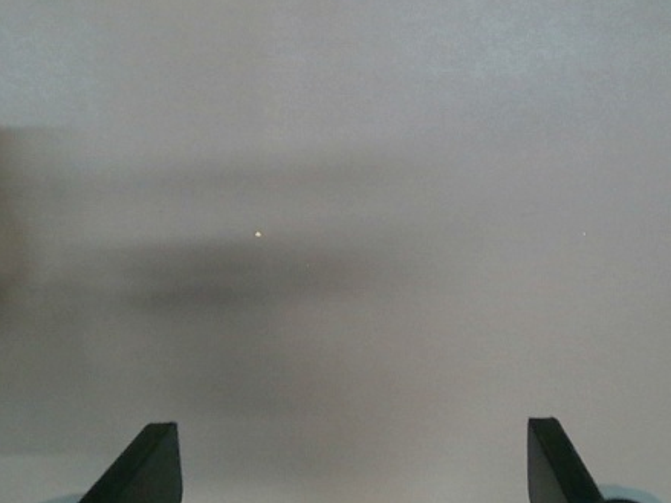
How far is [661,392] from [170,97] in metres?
0.562

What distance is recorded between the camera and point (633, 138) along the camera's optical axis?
0.514 metres

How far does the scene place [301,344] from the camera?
0.613 m

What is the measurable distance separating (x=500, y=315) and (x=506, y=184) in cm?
13.1

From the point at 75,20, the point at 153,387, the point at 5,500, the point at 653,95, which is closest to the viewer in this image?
the point at 653,95

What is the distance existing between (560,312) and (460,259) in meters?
0.113

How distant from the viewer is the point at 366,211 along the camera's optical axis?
56.7cm

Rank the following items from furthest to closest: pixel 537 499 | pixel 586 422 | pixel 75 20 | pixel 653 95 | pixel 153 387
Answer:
1. pixel 153 387
2. pixel 586 422
3. pixel 75 20
4. pixel 653 95
5. pixel 537 499

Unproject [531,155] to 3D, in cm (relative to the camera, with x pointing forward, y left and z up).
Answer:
(53.1, -18.2, 8.9)

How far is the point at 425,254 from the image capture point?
1.872 feet

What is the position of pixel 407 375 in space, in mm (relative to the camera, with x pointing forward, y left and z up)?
(607, -74, -126)

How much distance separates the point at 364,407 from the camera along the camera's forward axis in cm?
62.3

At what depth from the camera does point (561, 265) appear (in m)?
0.555

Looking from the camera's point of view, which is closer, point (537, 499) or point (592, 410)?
point (537, 499)

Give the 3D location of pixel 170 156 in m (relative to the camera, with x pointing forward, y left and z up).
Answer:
(0.579, 0.157, 0.091)

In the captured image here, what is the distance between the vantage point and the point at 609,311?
1.839 feet

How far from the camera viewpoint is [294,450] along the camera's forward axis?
2.124ft

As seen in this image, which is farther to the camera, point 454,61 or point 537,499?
point 454,61

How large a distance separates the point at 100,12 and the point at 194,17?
0.089 m

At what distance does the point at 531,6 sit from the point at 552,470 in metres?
0.473

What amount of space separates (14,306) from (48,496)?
22.3cm

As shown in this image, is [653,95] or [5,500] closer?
[653,95]

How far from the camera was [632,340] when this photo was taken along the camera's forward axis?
22.24 inches
